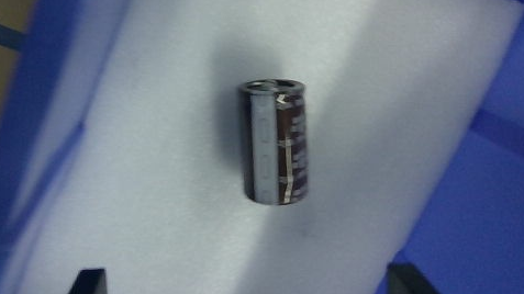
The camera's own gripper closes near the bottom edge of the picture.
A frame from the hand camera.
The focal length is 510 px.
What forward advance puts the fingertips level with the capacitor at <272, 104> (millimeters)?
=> 76 millimeters.
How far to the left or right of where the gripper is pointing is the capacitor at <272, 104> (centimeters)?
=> Right by 1.8 centimeters.
